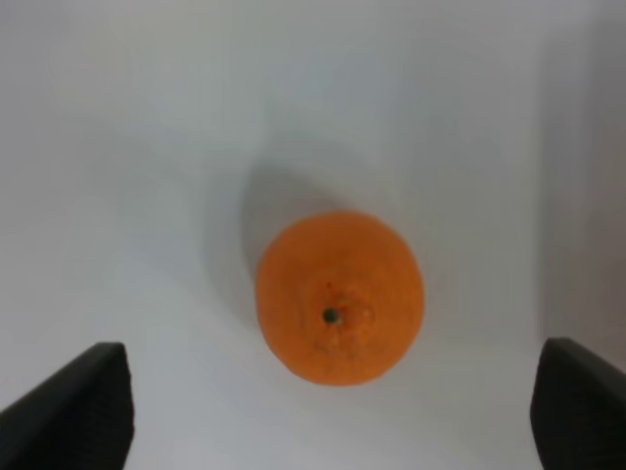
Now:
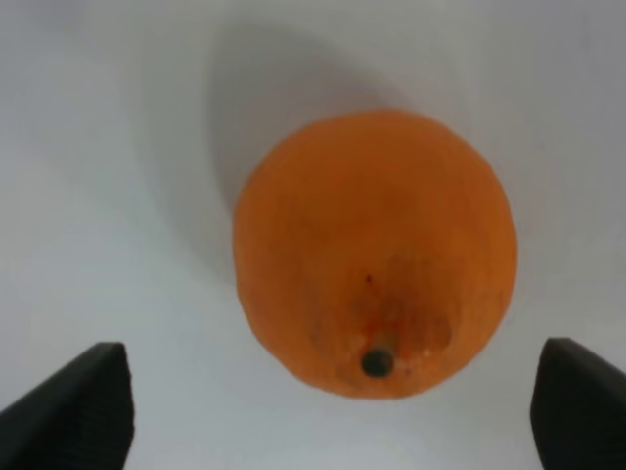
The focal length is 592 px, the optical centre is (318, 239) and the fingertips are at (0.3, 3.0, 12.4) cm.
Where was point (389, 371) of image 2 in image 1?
[338, 318]
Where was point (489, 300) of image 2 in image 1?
[400, 308]
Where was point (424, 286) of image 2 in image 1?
[359, 289]
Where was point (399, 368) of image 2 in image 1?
[347, 334]
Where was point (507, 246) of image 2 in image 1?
[411, 282]
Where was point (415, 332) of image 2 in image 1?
[354, 312]
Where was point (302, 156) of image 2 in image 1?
[295, 232]
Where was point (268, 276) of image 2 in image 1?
[276, 297]
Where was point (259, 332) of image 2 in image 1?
[269, 339]
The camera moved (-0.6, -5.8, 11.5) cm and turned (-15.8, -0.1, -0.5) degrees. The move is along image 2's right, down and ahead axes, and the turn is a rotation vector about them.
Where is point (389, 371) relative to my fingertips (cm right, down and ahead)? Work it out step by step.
In image 1: (338, 318)
Lens distortion: small
Corrected for the turn = (338, 318) rotated by (15.8, 0.1, 0.5) degrees = (339, 154)
Disparity in y = 154 - 371 = -217 px
Pixels from centre = 154 - 239 = -85 px
Depth = (focal length * move down - pixels from centre * move ahead) / disparity = (592 * (-5.8) - (-85) * 11.5) / (-217) = (-3433.6 - (-977.5)) / (-217) = -2456.1 / (-217) = 11.3 cm
Right of the camera = (x - centre x) * depth / focal length = (389 - 318) * 11.3 / 592 = 1.4 cm
Down from the camera = (y - centre y) * depth / focal length = (371 - 239) * 11.3 / 592 = 2.5 cm
From the fingertips = (right, down, depth) - fingertips = (1.4, 2.5, 11.3) - (0.3, 3.0, 12.4) = (1.1, -0.5, -1.1) cm
Between the fingers? yes
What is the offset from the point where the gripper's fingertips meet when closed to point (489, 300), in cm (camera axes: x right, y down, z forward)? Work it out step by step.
In image 1: (400, 308)
Lens distortion: small
Corrected for the turn = (400, 308) rotated by (15.8, 0.1, 0.5) degrees = (402, 144)
Disparity in y = 144 - 300 = -156 px
Pixels from centre = 144 - 239 = -95 px
Depth = (focal length * move down - pixels from centre * move ahead) / disparity = (592 * (-5.8) - (-95) * 11.5) / (-156) = (-3433.6 - (-1092.5)) / (-156) = -2341.1 / (-156) = 15.0 cm
Right of the camera = (x - centre x) * depth / focal length = (489 - 318) * 15.0 / 592 = 4.3 cm
Down from the camera = (y - centre y) * depth / focal length = (300 - 239) * 15.0 / 592 = 1.5 cm
From the fingertips = (right, down, depth) - fingertips = (4.3, 1.5, 15.0) - (0.3, 3.0, 12.4) = (4.0, -1.5, 2.6) cm
Between the fingers? no
